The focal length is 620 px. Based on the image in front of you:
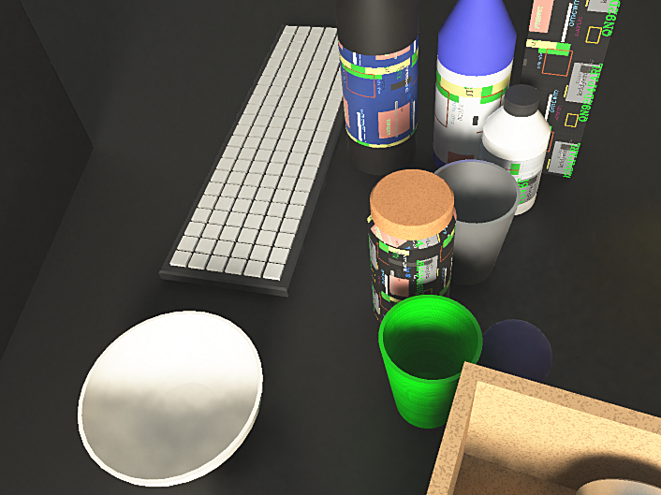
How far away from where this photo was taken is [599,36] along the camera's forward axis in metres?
0.521

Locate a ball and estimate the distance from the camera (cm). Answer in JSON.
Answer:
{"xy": [517, 350], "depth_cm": 46.7}

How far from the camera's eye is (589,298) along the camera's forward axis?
0.554 metres

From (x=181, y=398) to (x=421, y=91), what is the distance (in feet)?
1.510

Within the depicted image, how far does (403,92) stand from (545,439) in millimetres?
340

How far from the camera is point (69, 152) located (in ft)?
2.271

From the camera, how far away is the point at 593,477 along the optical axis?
42.5 cm

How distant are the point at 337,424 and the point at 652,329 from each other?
0.276 meters

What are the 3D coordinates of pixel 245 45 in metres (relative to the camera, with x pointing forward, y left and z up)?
(0.858, 0.117, 0.280)

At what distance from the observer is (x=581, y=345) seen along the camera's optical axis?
0.525 m

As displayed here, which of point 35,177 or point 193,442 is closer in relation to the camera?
point 193,442

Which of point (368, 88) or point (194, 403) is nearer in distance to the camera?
point (194, 403)

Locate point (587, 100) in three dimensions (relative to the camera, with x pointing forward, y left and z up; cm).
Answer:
(57.0, -23.5, 13.5)

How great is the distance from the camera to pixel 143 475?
1.523 ft

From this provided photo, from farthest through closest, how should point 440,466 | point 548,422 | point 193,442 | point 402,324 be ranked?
1. point 193,442
2. point 402,324
3. point 548,422
4. point 440,466

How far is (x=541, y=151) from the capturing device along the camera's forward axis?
56.4 centimetres

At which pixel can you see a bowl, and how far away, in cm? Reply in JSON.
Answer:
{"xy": [170, 399], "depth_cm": 52.4}

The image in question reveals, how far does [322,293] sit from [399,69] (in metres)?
0.219

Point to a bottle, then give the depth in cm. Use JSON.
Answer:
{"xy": [518, 140], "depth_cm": 55.2}

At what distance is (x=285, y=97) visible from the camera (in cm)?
74.8

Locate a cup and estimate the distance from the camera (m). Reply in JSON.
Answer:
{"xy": [428, 353], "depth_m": 0.500}
